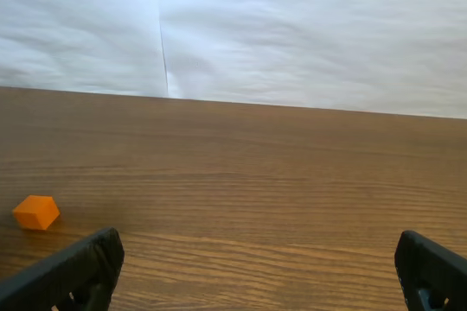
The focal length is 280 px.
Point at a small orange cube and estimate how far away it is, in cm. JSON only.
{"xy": [35, 212], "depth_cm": 30.1}
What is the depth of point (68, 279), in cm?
7.3
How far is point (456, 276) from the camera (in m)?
0.071
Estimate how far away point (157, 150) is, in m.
0.460
